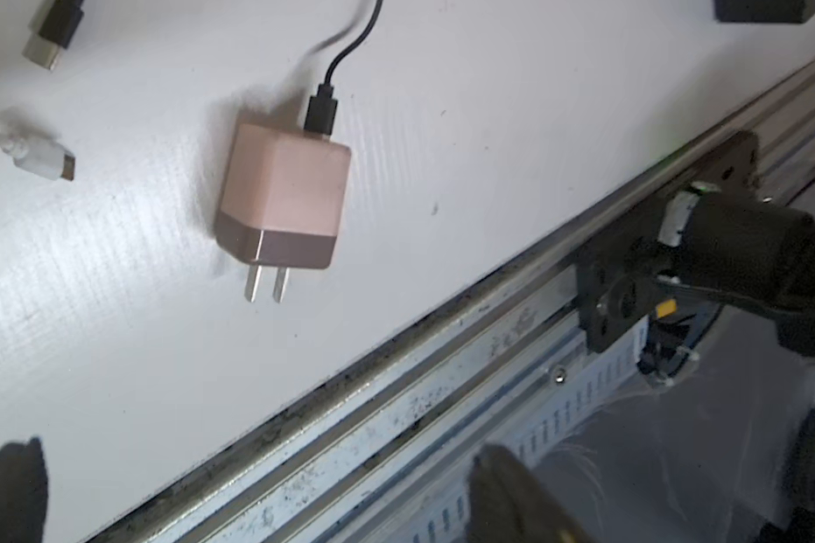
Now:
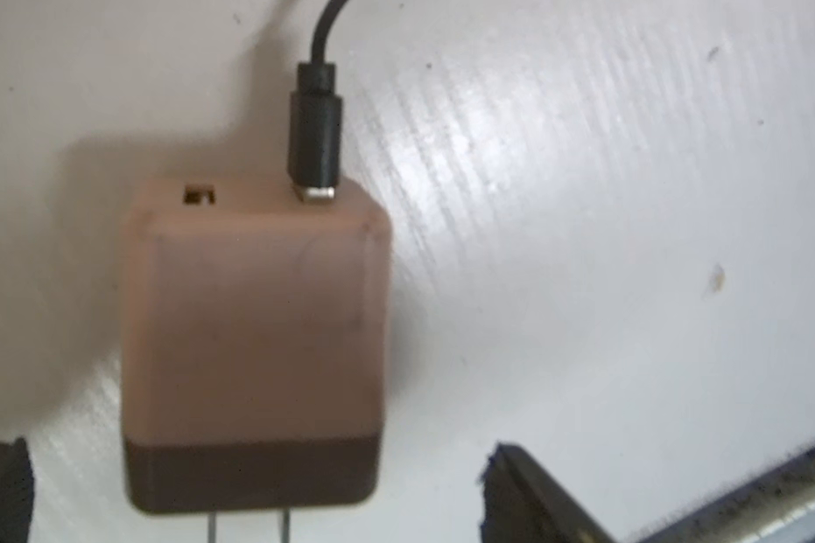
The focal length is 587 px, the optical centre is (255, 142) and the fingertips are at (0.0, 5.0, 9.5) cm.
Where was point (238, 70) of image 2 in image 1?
[285, 82]
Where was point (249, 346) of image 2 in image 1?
[302, 191]
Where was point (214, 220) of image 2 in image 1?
[293, 138]
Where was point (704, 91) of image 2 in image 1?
[438, 127]
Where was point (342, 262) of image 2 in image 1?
[338, 163]
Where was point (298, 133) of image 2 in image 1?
[314, 112]
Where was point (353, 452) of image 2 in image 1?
[330, 241]
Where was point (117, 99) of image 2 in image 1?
[236, 84]
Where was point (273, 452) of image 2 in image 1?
[303, 237]
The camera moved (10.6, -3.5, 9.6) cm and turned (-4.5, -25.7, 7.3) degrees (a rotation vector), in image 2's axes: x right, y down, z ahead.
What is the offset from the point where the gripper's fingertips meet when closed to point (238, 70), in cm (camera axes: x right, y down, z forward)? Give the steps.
Match in image 1: (285, 82)
Lens distortion: small
Corrected for the turn = (285, 82) rotated by (4.5, 25.7, -7.3) degrees = (564, 0)
Disparity in x = 564 − 238 = 326 px
Pixels from centre = 564 − 255 = 309 px
Depth = (focal length × move right − pixels from centre × move ahead) / disparity = (587 × 10.6 − 309 × 9.6) / 326 = (6222.2 − 2966.4) / 326 = 3255.8 / 326 = 10.0 cm
Right of the camera = (x − centre x) × depth / focal length = (238 − 255) × 10.0 / 587 = -0.3 cm
Down from the camera = (y − centre y) × depth / focal length = (70 − 142) × 10.0 / 587 = -1.2 cm
Offset = (right, down, depth) − fingertips = (-0.3, -1.2, 10.0) − (0.0, 5.0, 9.5) = (-0.3, -6.2, 0.5) cm
Would closing now pinch that exact spot? no
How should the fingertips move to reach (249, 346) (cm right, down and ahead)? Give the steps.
Match in image 1: (302, 191)
Lens distortion: small
Corrected for the turn = (302, 191) rotated by (4.5, 25.7, -7.3) degrees = (600, 122)
Disparity in x = 600 − 249 = 351 px
Pixels from centre = 600 − 255 = 345 px
Depth = (focal length × move right − pixels from centre × move ahead) / disparity = (587 × 10.6 − 345 × 9.6) / 351 = (6222.2 − 3312) / 351 = 2910.2 / 351 = 8.3 cm
Right of the camera ≈ -0.1 cm
Down from the camera ≈ 2.7 cm
Offset = (right, down, depth) − fingertips = (-0.1, 2.7, 8.3) − (0.0, 5.0, 9.5) = (-0.1, -2.3, -1.2) cm
Would closing now pinch that exact spot? no
